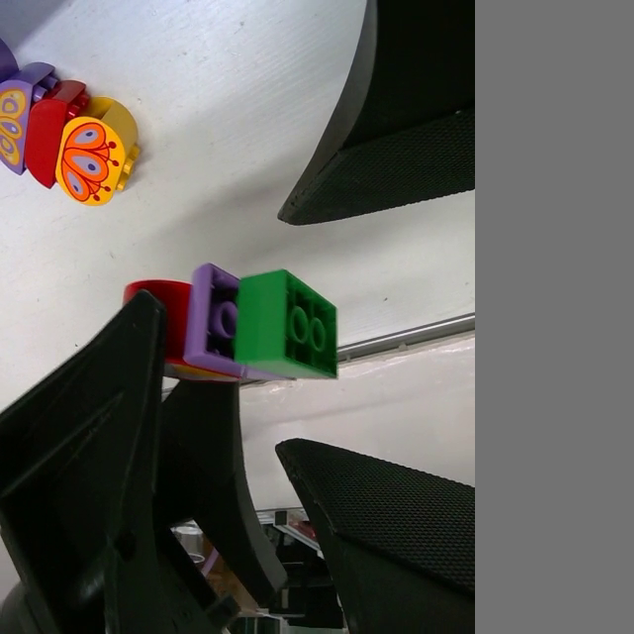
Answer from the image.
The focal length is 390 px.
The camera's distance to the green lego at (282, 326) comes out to 12.8 centimetres.
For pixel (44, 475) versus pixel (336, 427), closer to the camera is pixel (44, 475).
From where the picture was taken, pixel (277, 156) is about 26.4 centimetres away.
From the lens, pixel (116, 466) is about 11.9 centimetres away.
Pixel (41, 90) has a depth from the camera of 21.9 centimetres.
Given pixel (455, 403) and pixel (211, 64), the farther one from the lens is pixel (455, 403).
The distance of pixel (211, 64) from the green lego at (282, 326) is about 18.2 centimetres.
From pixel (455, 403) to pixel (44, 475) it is 48.3 centimetres.
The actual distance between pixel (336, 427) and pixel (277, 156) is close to 40.2 centimetres.
